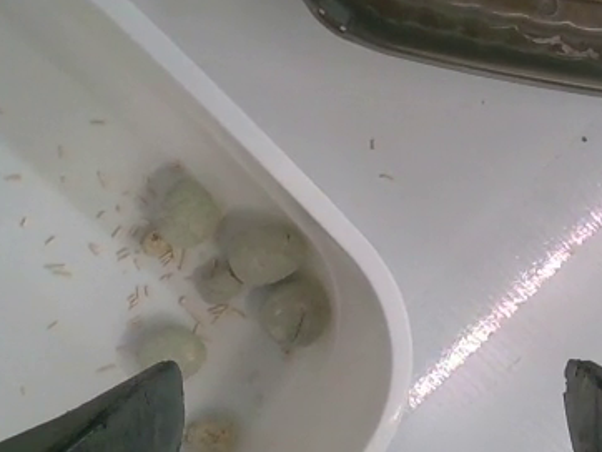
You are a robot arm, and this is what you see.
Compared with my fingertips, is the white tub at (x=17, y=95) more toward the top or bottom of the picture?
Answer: top
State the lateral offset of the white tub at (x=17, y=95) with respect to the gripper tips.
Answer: left by 16.4 cm
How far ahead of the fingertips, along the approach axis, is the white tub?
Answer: ~17.8 cm
